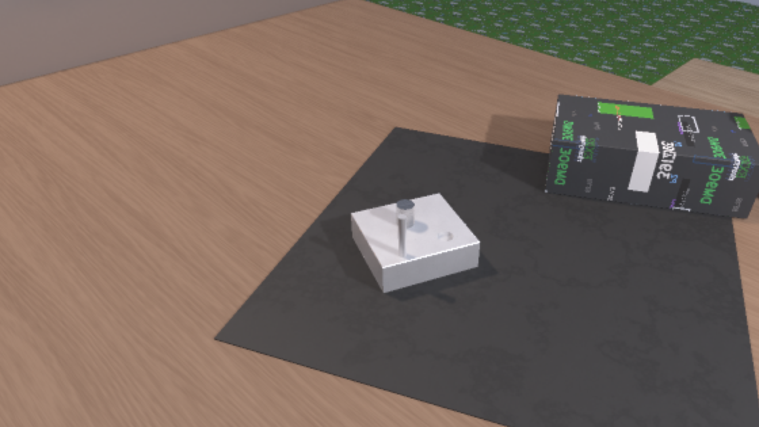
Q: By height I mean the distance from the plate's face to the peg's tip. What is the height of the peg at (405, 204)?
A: 1.9 cm
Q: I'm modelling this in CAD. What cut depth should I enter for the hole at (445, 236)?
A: 0.4 cm
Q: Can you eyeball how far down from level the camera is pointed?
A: 35 degrees
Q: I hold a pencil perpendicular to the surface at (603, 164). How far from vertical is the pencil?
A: 90 degrees
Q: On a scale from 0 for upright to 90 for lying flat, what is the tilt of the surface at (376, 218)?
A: 90 degrees
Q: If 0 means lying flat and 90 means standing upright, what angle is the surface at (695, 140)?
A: 0 degrees
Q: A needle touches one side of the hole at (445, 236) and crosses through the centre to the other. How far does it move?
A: 1.4 cm
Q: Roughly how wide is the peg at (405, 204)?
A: 1.6 cm
